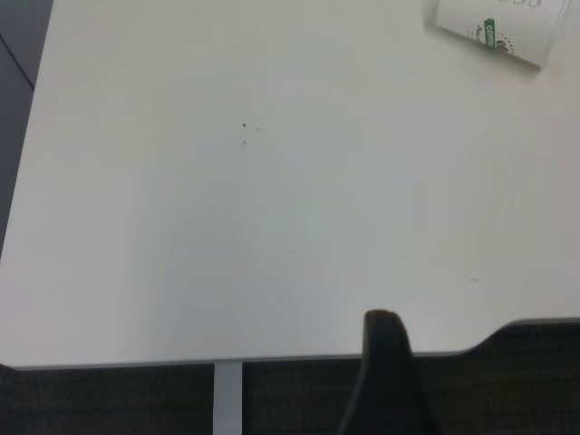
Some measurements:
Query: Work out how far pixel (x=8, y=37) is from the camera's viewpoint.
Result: 0.790 metres
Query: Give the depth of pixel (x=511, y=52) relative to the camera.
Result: 0.577 metres
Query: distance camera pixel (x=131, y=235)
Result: 0.518 metres
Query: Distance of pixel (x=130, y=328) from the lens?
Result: 0.480 metres
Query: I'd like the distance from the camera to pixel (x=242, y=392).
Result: 1.221 metres
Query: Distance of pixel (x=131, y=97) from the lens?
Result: 0.585 metres
